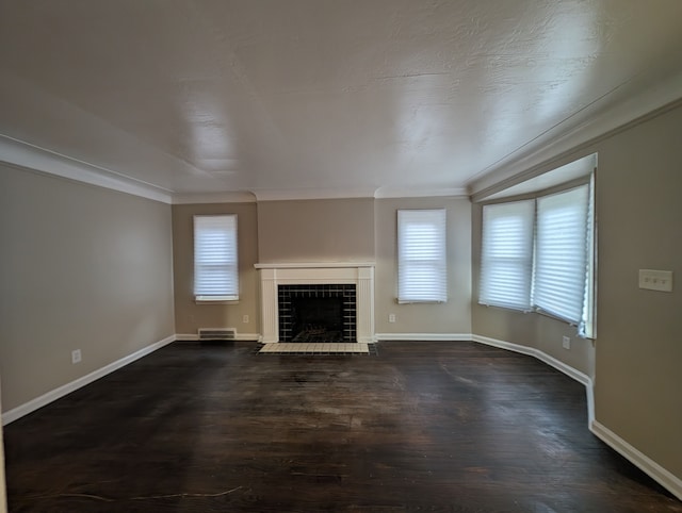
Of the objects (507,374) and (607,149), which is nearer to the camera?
(607,149)

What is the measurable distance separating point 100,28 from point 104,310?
126 inches

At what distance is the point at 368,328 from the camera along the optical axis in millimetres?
4371

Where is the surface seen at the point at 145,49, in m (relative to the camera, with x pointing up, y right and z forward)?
(0.96, -0.91, 1.37)

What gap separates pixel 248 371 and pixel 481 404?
2.47 m

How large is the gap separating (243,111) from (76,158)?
6.72ft

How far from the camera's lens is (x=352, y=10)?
1.19 metres

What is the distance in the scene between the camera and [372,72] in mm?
1566

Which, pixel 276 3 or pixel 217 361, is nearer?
pixel 276 3

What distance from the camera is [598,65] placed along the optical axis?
1557mm

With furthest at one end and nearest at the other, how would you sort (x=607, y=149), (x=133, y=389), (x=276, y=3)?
(x=133, y=389)
(x=607, y=149)
(x=276, y=3)

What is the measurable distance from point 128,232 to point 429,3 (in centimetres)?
412

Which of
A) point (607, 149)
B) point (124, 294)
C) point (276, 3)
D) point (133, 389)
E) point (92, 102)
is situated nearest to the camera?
point (276, 3)

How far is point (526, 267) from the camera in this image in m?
3.75

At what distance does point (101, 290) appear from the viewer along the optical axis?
3371 mm

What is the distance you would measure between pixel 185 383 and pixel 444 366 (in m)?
2.93

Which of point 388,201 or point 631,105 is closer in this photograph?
point 631,105

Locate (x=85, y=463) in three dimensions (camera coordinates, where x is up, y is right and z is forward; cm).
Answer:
(-142, -175, 201)

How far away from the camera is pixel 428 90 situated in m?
1.75

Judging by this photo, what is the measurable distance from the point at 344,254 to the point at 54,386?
350 centimetres

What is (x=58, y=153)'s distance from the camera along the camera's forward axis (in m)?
2.65

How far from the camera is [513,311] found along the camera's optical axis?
398cm

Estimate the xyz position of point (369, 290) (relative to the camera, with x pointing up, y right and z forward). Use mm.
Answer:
(-499, 420, 4363)
